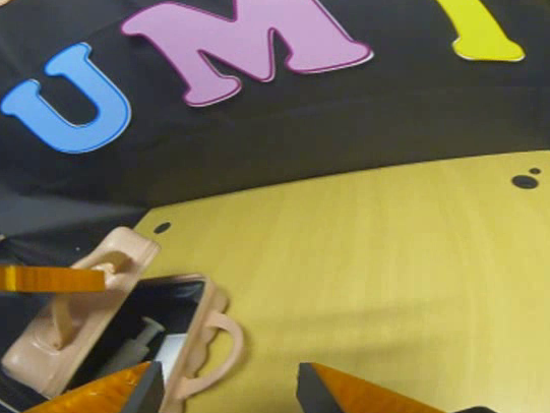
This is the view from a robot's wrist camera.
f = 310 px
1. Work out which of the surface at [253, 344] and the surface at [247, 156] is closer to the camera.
surface at [253, 344]
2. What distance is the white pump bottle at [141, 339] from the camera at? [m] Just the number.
0.417
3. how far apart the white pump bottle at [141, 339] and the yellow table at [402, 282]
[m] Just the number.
0.419
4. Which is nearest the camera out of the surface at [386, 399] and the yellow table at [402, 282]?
surface at [386, 399]
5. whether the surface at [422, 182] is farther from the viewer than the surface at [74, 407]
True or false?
true
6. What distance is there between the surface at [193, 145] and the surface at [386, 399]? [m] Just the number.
0.661
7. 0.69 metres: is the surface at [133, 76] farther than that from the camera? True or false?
false
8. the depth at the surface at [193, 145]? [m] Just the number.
0.666
